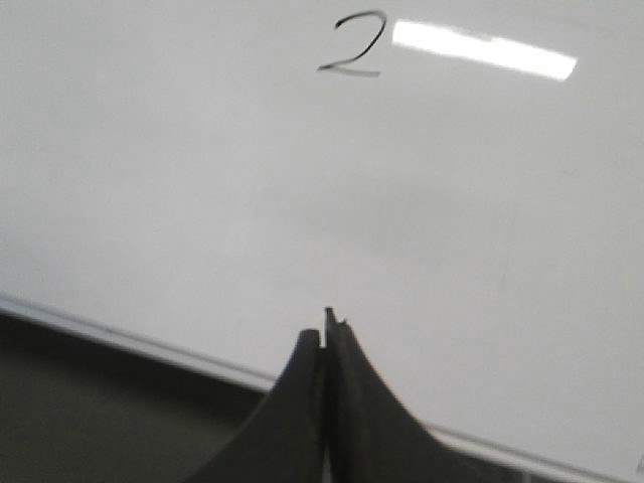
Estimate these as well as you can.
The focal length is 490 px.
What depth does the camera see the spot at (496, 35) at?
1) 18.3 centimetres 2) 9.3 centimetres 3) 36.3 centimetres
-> 3
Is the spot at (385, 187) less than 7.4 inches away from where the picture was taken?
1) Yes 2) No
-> 2
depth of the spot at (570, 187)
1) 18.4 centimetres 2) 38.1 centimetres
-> 2
